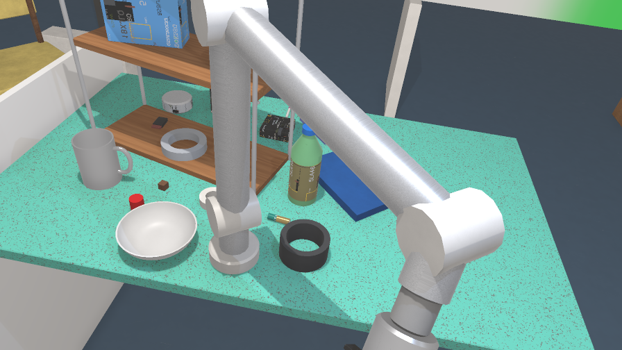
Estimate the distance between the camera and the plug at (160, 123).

46.3 in

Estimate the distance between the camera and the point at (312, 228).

35.6 in

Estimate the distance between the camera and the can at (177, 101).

49.2 in

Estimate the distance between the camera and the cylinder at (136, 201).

36.3 in

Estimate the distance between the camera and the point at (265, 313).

65.5 in

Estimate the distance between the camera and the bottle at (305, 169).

37.0 in

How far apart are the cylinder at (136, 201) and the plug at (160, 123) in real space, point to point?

12.6 in

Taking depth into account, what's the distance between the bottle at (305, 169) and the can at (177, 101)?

20.4 in

